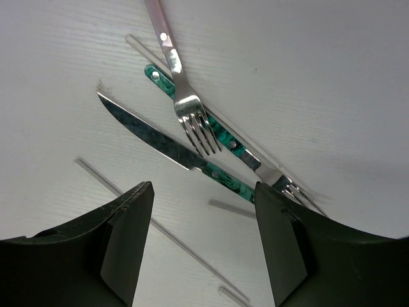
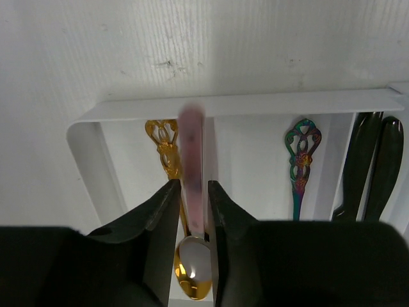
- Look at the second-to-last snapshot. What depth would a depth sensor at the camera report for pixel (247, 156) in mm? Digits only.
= 236
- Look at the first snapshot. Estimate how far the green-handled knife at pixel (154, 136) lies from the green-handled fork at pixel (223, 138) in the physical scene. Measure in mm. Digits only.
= 65
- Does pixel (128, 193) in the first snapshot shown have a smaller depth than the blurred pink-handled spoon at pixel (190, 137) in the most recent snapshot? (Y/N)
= Y
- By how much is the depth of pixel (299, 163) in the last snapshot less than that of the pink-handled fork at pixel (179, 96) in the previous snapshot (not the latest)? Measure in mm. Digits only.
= 31
